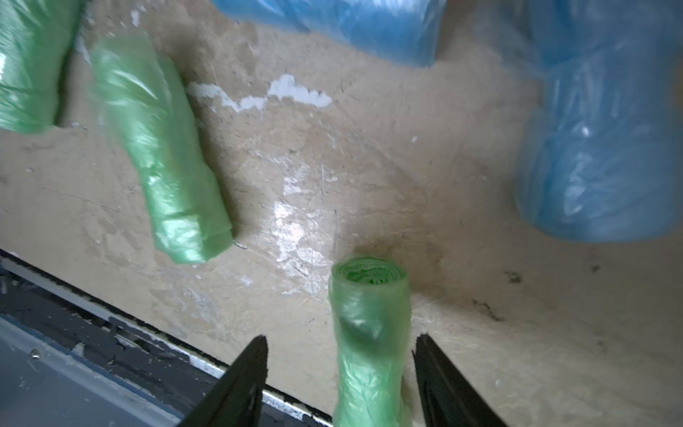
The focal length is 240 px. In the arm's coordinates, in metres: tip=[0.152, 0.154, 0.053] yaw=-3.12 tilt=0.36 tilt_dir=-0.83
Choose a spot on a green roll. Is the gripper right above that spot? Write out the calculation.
Green roll: pixel (369, 314)
Going straight down, the gripper lands at: (349, 326)
Gap right in the picture ~ 0.009 m
Gap up in the picture ~ 0.007 m
Picture right, in the arm's axes = (cos(yaw), sin(yaw)) = (cos(-3.12), sin(-3.12)) = (-1.000, -0.022)
Picture up, in the arm's axes = (-sin(yaw), cos(yaw)) = (0.022, -1.000)
Move = gap right * picture right + gap up * picture up = 0.009 * (-1.000, -0.022) + 0.007 * (0.022, -1.000) = (-0.009, -0.007) m
Target = tip + move = (0.152, 0.154) + (-0.009, -0.007) = (0.143, 0.147) m
Distance to move = sqrt((-0.009)**2 + (-0.007)**2) = 0.011 m
Lined up (within 0.02 m)? 0.011 < 0.02, so yes
